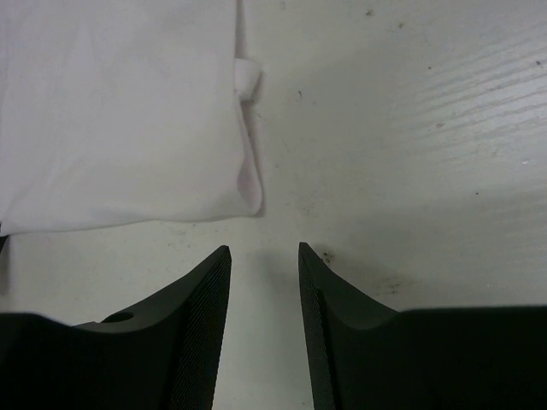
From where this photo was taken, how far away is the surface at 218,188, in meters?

0.190 meters.

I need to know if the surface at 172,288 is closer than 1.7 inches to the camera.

No

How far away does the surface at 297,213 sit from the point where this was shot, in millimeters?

About 165 millimeters from the camera.

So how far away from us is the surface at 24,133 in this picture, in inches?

12.7 inches or so.

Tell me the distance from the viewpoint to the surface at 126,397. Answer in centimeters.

It's 5.5 centimeters away.

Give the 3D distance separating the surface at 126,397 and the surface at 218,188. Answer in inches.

They're about 5.6 inches apart.

